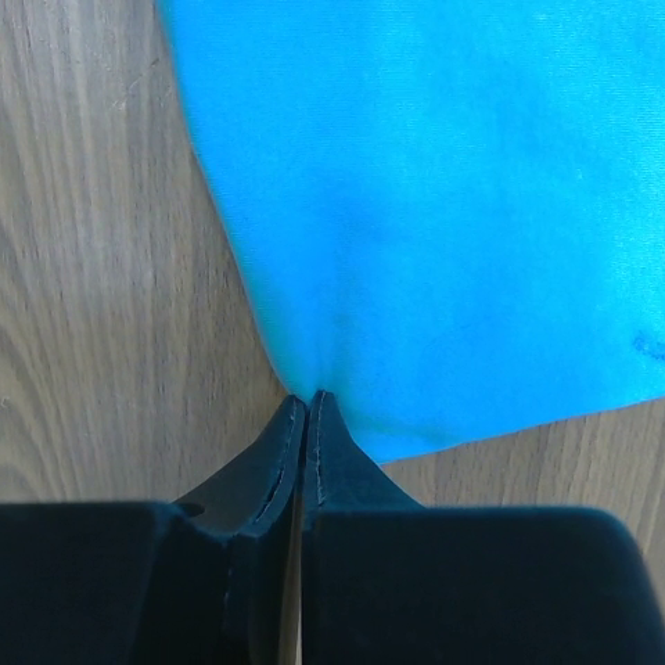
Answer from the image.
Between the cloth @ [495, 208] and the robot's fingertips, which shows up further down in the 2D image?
In the 2D image, the robot's fingertips appear further down.
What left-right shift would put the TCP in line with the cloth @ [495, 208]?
About 48 mm to the right.
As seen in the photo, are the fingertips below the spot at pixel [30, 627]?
No.
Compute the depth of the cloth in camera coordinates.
Maybe 141 mm.
